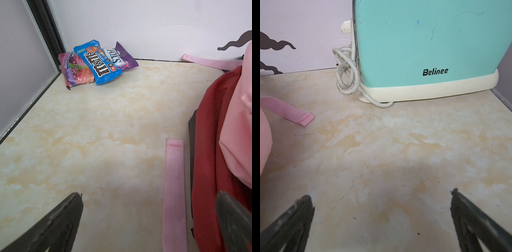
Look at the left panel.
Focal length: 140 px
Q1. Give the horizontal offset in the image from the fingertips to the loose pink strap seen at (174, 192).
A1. right by 34 mm

